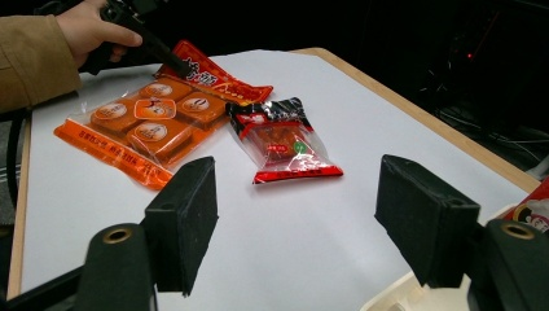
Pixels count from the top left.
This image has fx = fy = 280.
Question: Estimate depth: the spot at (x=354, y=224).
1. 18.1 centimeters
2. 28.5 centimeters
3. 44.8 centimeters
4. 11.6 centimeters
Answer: 2

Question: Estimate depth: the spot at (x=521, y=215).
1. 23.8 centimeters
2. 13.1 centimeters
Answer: 1

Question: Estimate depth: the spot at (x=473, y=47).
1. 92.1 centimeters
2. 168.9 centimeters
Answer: 2

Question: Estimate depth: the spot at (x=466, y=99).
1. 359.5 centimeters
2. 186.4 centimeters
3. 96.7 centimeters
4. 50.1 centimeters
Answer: 2

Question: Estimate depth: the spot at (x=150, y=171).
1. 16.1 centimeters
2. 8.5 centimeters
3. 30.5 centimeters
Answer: 3

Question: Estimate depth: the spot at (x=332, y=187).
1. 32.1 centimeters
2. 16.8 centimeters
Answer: 1

